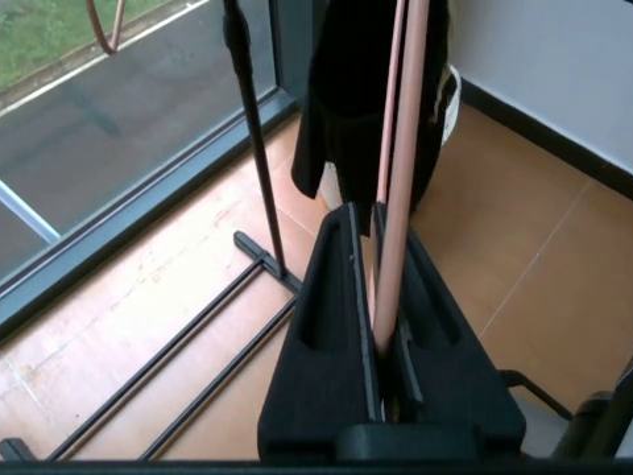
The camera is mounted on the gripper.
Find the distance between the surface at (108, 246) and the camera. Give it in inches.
50.6 in.

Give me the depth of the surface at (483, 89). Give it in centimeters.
147.3 cm.

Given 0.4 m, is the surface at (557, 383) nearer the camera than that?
no

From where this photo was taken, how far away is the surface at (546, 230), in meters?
About 1.294 m.

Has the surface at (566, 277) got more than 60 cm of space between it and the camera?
yes

